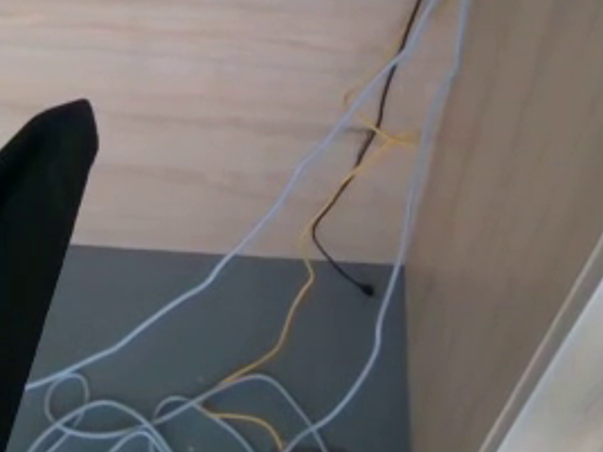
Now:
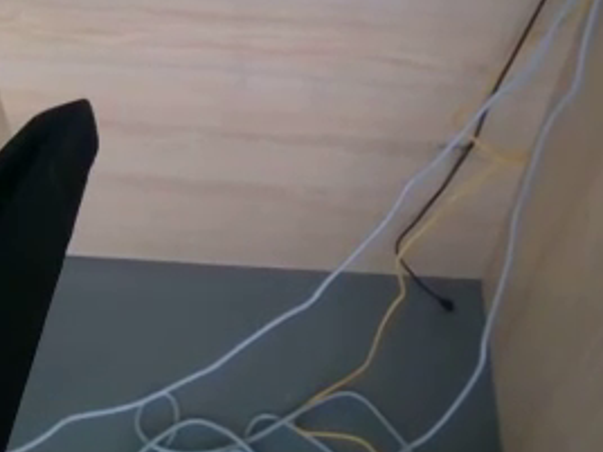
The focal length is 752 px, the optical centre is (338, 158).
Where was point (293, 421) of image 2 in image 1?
[201, 403]
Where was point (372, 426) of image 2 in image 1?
[281, 408]
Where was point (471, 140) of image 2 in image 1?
[373, 123]
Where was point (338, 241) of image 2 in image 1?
[257, 225]
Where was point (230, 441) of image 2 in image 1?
[136, 422]
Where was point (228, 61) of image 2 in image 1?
[125, 42]
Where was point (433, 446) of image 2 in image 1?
[335, 428]
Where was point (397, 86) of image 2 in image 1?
[294, 68]
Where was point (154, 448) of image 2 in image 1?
[60, 428]
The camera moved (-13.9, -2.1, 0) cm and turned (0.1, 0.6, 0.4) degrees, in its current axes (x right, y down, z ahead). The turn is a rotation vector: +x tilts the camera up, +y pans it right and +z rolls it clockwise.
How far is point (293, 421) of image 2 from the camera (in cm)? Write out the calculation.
Match in image 1: (201, 403)
Lens distortion: small
Without the rotation = (201, 403) rotated by (-0.1, -0.6, -0.4) degrees = (194, 406)
Parallax in x = 194 − 293 = -99 px
Pixels from centre = 194 − 338 = -144 px
Depth = (focal length × move right − pixels from centre × move ahead) / parallax = (752 × (-13.9) − (-144) × 0) / (-99) = (-10452.8 − 0) / (-99) = -10452.8 / (-99) = 105.6 cm
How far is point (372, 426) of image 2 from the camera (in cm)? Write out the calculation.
Match in image 1: (281, 408)
Lens distortion: small
Without the rotation = (281, 408) rotated by (-0.1, -0.6, -0.4) degrees = (275, 410)
Parallax in x = 275 − 372 = -97 px
Pixels from centre = 275 − 338 = -63 px
Depth = (focal length × move right − pixels from centre × move ahead) / parallax = (752 × (-13.9) − (-63) × 0) / (-97) = (-10452.8 − 0) / (-97) = -10452.8 / (-97) = 107.8 cm
